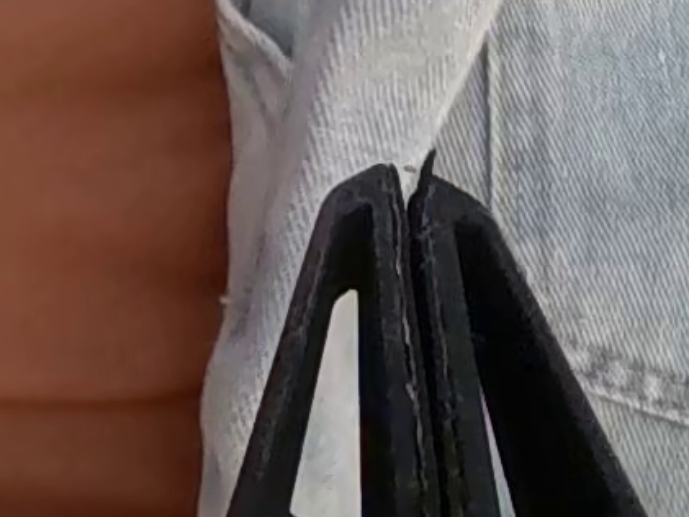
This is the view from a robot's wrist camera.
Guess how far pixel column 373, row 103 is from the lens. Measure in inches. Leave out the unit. 6.2
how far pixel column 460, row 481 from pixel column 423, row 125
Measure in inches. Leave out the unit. 3.2
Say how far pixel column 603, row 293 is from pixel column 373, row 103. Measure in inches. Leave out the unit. 3.3
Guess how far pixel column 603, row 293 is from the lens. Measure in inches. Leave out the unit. 8.6
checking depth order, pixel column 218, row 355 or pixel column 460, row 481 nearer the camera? pixel column 460, row 481
